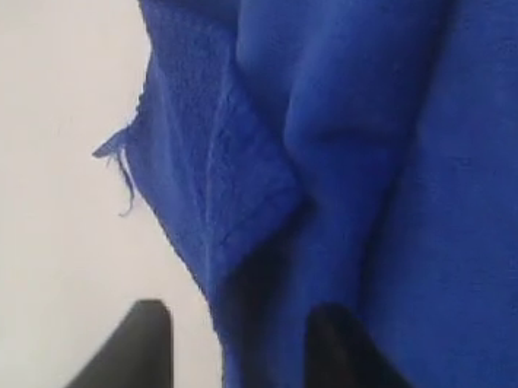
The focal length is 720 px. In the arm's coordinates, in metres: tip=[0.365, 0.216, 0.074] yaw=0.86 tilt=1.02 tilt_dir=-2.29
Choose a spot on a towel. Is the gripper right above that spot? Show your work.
Towel: at (426, 140)
Going straight down, the gripper lands at: (453, 283)
Offset right in the image ≈ -0.012 m
Offset up in the image ≈ 0.028 m
Image right, in the arm's axes = (cos(yaw), sin(yaw)) = (cos(0.86), sin(0.86)) = (0.652, 0.758)
Image up, in the arm's axes = (-sin(yaw), cos(yaw)) = (-0.758, 0.652)
Move = offset right · image right + offset up · image up = -0.012 · (0.652, 0.758) + 0.028 · (-0.758, 0.652) = (-0.029, 0.009) m
New position = tip + move = (0.365, 0.216) + (-0.029, 0.009) = (0.336, 0.225) m
Length of the move = √((-0.029)² + 0.009²) = 0.030 m
Lined up (within 0.02 m)? 0.030 ≥ 0.02, so no
